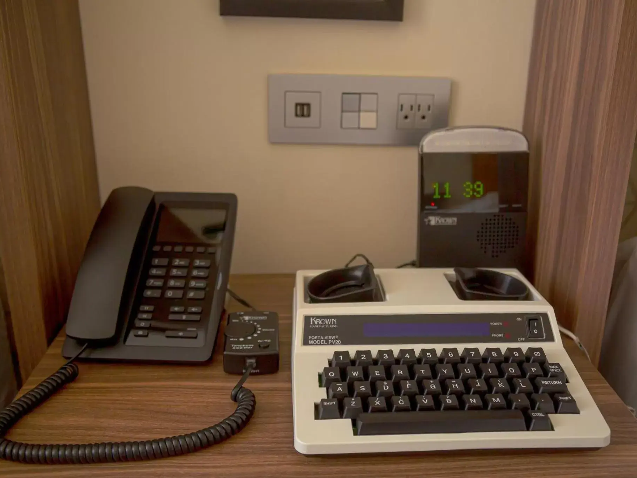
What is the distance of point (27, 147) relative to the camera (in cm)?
70

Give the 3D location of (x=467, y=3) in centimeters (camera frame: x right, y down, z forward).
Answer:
(24, -39, 90)

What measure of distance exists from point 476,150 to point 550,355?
0.34 metres

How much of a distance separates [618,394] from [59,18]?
1.01 m

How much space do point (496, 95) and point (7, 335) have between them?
3.04 ft

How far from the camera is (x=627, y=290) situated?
84 cm

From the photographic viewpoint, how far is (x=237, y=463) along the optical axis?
54 cm

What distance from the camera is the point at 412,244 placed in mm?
1031

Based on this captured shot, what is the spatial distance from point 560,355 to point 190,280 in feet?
1.60

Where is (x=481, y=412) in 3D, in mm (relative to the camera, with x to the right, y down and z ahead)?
(168, 178, 567)

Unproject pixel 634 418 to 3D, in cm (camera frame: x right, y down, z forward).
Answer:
(35, 20, 61)

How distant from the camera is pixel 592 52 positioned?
698 millimetres

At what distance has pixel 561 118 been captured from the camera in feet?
2.58

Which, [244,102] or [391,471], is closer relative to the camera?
[391,471]

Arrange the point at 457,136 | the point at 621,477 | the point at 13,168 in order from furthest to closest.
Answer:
1. the point at 457,136
2. the point at 13,168
3. the point at 621,477

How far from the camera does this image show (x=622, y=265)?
875 mm

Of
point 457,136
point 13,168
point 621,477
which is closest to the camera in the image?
point 621,477

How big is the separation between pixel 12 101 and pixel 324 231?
1.76 feet

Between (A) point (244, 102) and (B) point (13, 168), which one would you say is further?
(A) point (244, 102)

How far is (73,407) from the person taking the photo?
2.05 ft

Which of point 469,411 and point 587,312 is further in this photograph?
point 587,312

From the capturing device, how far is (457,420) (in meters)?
0.56

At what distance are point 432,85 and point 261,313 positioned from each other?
1.58 feet
